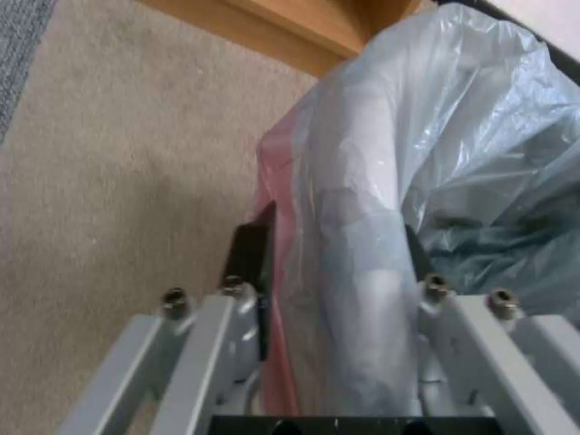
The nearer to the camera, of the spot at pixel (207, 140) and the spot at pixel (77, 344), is the spot at pixel (77, 344).
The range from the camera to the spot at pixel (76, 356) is 0.249m.
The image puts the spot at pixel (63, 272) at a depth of 0.263m.
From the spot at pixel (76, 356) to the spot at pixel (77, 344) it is 0.008m.
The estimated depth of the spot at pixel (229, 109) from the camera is 0.380m.
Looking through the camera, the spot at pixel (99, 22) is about 0.342m away.
